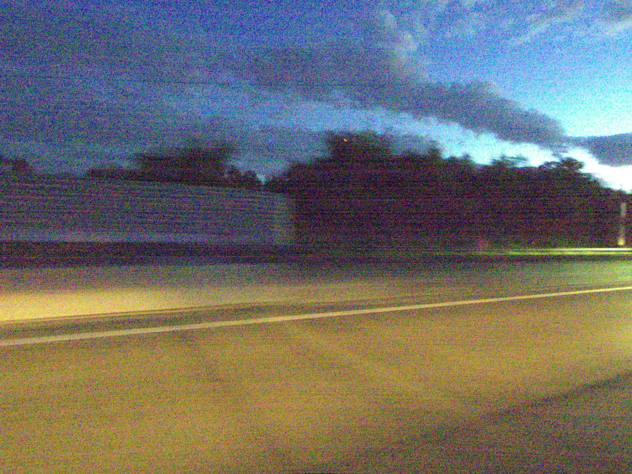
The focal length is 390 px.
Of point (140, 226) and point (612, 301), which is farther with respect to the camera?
point (140, 226)

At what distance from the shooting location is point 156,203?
2520cm

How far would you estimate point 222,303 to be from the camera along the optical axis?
25.1 feet

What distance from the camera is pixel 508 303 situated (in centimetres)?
933

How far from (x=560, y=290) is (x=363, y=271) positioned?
264 inches

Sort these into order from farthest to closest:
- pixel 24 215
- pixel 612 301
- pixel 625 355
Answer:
pixel 24 215, pixel 612 301, pixel 625 355

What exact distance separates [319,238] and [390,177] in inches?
478

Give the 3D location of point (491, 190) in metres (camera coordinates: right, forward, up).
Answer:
(21.59, 47.26, 5.51)

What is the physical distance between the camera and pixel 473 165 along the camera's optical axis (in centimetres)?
5521

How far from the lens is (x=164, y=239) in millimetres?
25310

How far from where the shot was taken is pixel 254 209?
28228mm

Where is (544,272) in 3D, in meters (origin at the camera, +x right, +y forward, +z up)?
(7.91, 13.21, -1.18)

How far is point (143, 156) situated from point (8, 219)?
1587 centimetres

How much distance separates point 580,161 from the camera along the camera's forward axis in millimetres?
71617

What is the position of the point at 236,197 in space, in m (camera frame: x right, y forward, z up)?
(-5.60, 27.59, 2.68)

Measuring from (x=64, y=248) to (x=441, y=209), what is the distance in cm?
3405

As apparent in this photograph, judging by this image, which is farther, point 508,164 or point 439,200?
point 508,164

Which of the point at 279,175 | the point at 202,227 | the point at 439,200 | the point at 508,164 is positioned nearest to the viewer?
the point at 202,227

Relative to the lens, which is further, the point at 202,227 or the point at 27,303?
the point at 202,227

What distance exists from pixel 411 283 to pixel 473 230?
40.1m

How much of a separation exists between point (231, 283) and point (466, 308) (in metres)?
5.12

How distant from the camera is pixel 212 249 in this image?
2669 cm

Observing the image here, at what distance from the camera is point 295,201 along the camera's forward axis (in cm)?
3953
